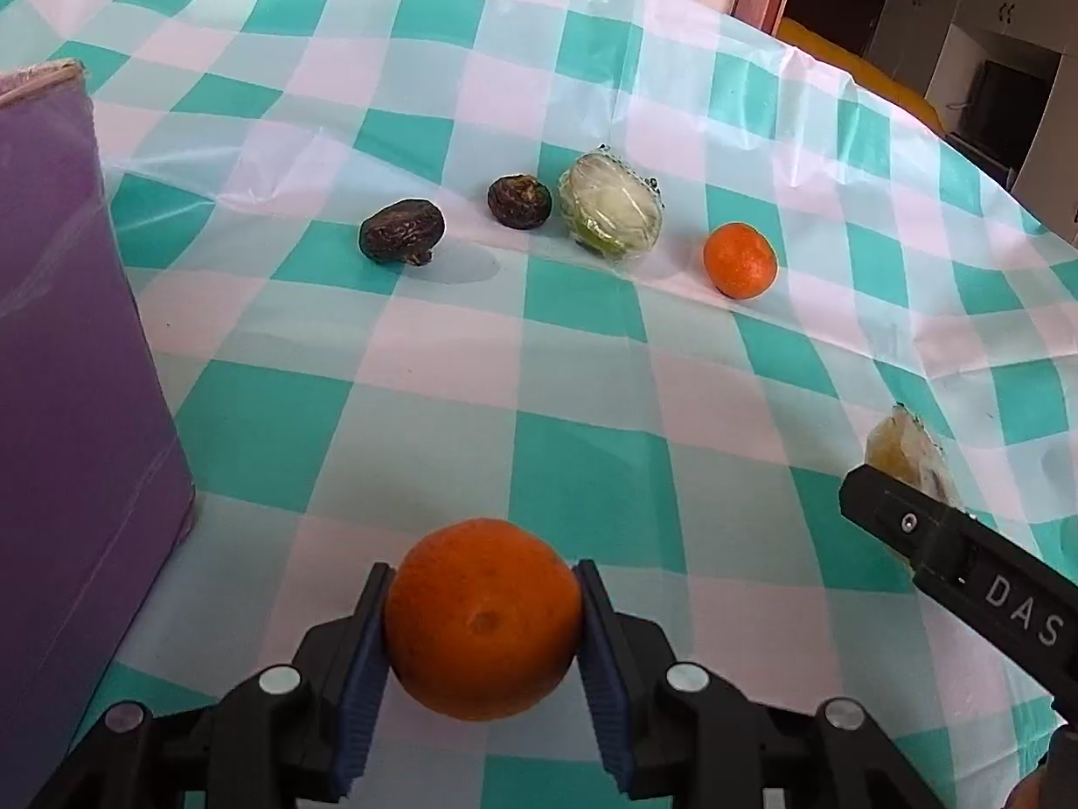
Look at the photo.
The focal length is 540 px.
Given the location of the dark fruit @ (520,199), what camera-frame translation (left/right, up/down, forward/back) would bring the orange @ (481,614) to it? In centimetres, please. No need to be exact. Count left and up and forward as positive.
[-2, +16, +18]
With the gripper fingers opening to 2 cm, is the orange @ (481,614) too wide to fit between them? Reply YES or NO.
YES.
